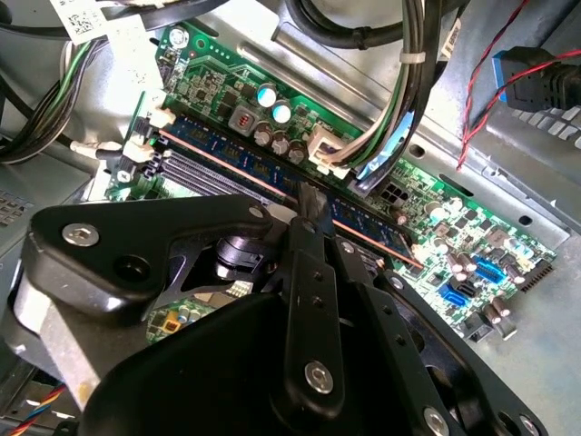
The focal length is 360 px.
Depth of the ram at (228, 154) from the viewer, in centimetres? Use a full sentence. Seen from the camera, the ram at (228, 154) lies at a depth of 15.4 centimetres.
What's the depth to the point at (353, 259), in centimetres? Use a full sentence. The point at (353, 259) lies at roughly 12.4 centimetres from the camera.
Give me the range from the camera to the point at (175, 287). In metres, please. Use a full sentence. The distance between the lens and the point at (175, 287) is 0.094 metres.
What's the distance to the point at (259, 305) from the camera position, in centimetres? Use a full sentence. From the viewpoint of this photo, the point at (259, 305) is 8.3 centimetres away.
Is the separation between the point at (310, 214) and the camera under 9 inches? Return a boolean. True
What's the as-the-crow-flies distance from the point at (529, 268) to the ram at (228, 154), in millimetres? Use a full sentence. The Euclidean distance from the point at (529, 268) to the ram at (228, 154) measures 191 millimetres.
